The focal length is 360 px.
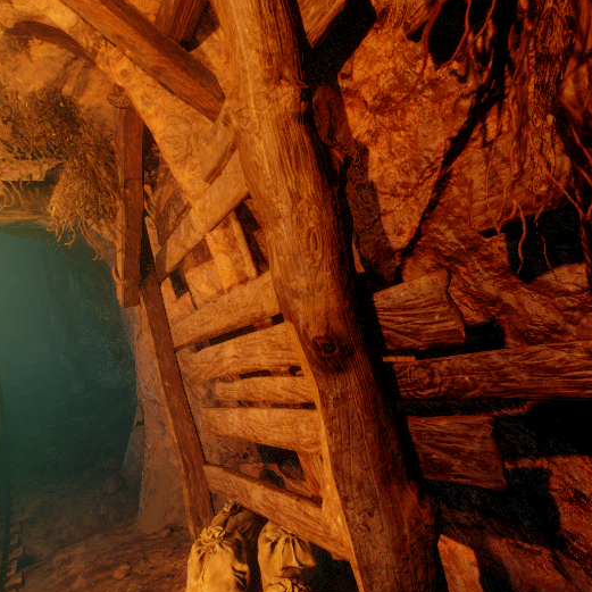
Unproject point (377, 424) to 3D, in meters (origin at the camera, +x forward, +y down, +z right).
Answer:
(1.28, 0.46, 0.29)

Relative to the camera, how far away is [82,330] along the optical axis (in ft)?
36.2

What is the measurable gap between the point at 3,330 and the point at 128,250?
12.0 meters

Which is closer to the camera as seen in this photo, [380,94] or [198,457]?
[380,94]

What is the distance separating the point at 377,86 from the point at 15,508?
25.2 feet

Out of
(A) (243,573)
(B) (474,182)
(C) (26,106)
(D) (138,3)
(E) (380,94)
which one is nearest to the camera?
(B) (474,182)

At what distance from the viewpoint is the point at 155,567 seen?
12.3 feet

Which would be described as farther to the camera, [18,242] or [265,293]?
[18,242]

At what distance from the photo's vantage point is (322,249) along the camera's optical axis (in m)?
1.33

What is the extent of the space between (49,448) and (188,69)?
7947 mm

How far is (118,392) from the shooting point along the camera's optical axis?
9805 millimetres

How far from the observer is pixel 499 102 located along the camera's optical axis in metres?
1.19

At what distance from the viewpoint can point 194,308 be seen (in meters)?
3.97

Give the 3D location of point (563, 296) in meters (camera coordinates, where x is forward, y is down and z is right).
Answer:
(1.16, 0.00, 0.86)

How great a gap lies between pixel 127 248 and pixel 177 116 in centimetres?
129

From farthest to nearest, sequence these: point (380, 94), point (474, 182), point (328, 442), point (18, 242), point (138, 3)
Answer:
point (18, 242)
point (138, 3)
point (380, 94)
point (328, 442)
point (474, 182)

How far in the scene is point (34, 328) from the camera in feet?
41.6

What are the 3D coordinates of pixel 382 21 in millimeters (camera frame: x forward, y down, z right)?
(1402, -1037, 327)

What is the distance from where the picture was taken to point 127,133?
2688 millimetres

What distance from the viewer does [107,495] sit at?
5864 mm

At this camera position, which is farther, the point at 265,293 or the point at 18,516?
the point at 18,516

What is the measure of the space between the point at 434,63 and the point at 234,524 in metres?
3.43

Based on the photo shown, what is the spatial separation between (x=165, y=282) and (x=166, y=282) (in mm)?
25
